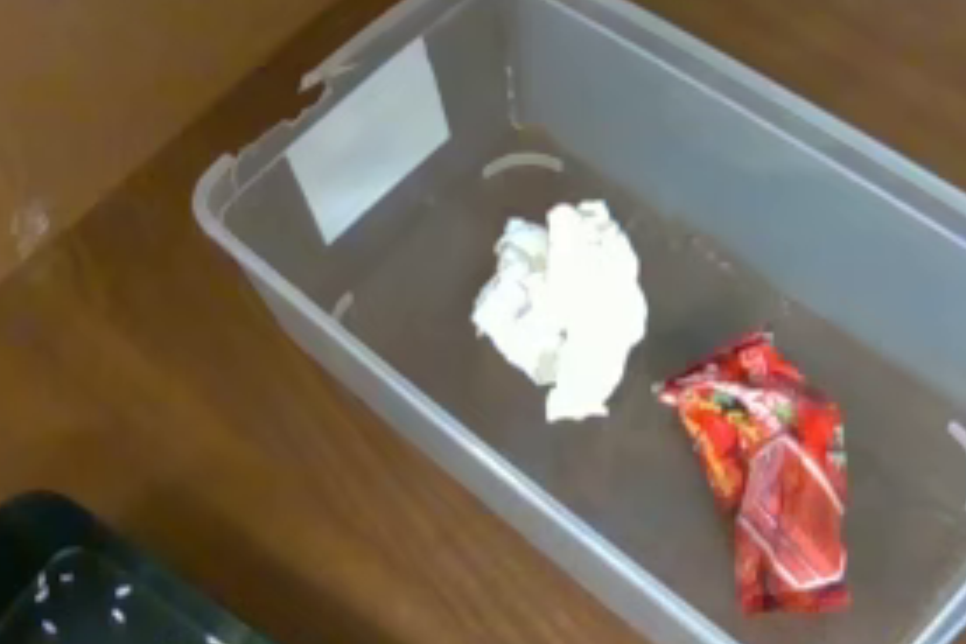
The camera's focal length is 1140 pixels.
[request] If the crumpled red wrapper stays put and the crumpled white tissue is nudged sideways toward it, is the crumpled white tissue nudged left or right?
[reply] right
[request] If this image were split down the middle into two tiles, which tile would hold the crumpled red wrapper, left or right?
[reply] right
[request] In pixel coordinates where y counts downward from the top row, which of the crumpled white tissue or the crumpled red wrapper has the smaller y value?
[reply] the crumpled white tissue
